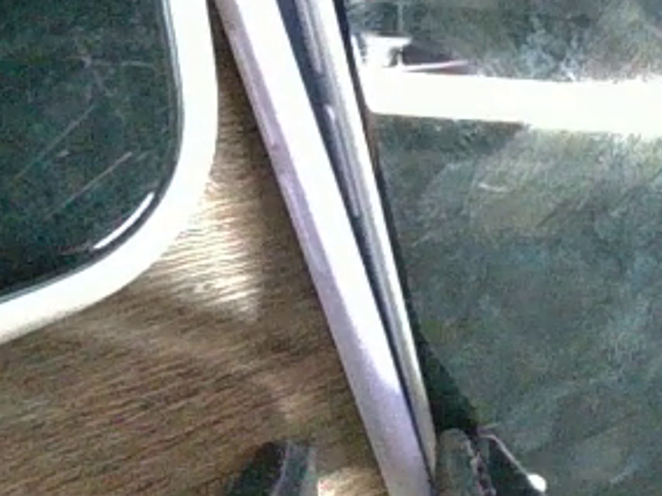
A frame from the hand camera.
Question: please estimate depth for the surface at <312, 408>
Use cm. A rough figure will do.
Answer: 10 centimetres

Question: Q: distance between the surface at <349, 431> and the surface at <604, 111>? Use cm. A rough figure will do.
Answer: 5 centimetres

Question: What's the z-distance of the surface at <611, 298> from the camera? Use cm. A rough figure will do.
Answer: 10 centimetres

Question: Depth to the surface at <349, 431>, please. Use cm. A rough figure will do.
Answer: 11 centimetres

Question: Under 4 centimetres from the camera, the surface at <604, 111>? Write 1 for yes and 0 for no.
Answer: 0

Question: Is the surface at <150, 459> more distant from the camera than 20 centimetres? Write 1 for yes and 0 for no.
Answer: 0

